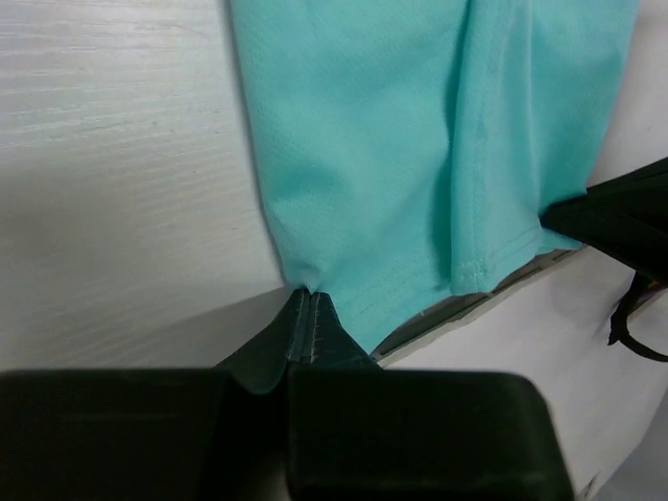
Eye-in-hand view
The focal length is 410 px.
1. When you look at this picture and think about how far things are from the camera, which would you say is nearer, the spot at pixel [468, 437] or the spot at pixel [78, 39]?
spot at pixel [468, 437]
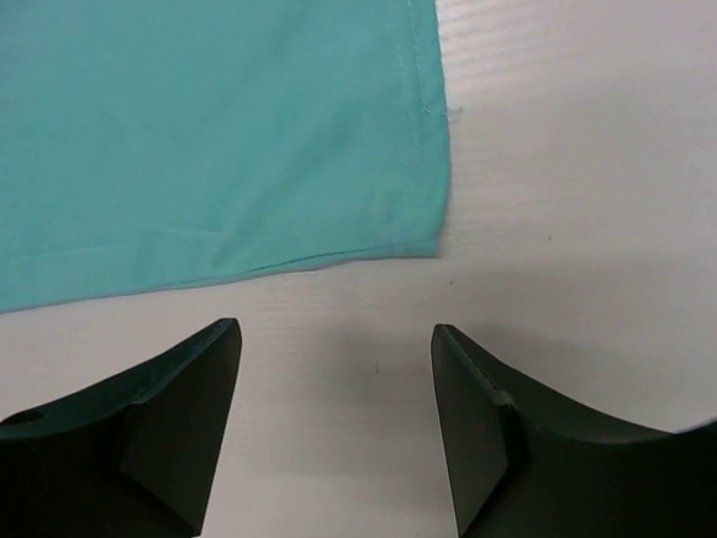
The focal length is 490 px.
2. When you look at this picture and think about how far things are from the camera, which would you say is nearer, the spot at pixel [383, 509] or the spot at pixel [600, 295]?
spot at pixel [600, 295]
